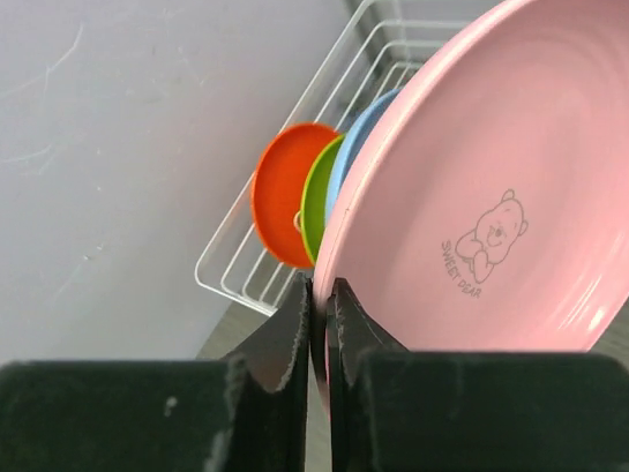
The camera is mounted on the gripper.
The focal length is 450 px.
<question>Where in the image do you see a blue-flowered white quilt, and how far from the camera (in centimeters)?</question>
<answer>I don't see any blue-flowered white quilt in this image.</answer>
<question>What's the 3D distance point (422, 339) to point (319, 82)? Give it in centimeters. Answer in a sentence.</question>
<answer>Measured point to point, point (422, 339) and point (319, 82) are 41.2 centimeters apart.</answer>
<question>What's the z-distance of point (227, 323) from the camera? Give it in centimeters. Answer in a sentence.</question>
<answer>The distance between the lens and point (227, 323) is 53.6 centimeters.</answer>
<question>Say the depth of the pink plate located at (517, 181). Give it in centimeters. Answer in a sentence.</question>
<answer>The z-distance from the camera to the pink plate located at (517, 181) is 17.8 centimeters.</answer>
